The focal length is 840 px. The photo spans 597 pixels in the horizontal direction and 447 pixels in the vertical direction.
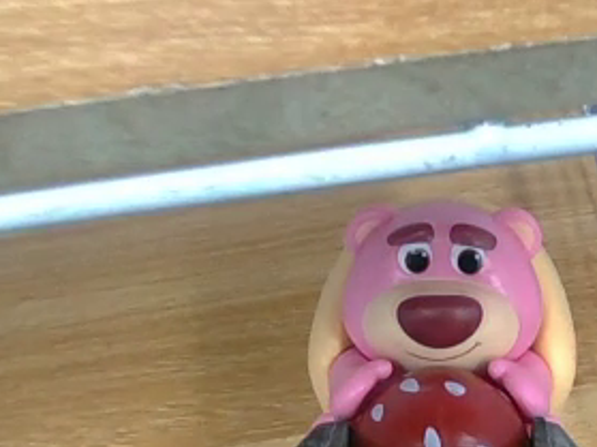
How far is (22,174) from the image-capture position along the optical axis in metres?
0.07

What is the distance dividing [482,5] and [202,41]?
2.3 cm

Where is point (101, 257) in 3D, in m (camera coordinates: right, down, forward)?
(-0.057, 0.011, 0.258)

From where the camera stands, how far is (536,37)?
0.07 m

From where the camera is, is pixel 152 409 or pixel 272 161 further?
pixel 152 409

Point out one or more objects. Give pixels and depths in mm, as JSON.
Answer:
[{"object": "pink bear figurine", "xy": [435, 304], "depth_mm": 144}]

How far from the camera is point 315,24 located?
0.07 m

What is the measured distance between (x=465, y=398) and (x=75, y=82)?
0.09 m

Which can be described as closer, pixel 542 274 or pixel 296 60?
pixel 296 60

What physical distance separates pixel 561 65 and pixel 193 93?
3.0cm

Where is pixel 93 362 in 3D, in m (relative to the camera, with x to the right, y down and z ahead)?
(-0.056, 0.039, 0.240)

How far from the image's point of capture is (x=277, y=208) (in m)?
0.26

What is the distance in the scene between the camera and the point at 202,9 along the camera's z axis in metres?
0.07

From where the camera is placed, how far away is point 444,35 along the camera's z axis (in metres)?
0.07

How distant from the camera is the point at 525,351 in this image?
0.490 ft

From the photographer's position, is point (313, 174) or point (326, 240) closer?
point (313, 174)

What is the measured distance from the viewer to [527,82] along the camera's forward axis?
7.2cm

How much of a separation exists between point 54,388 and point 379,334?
0.404 feet
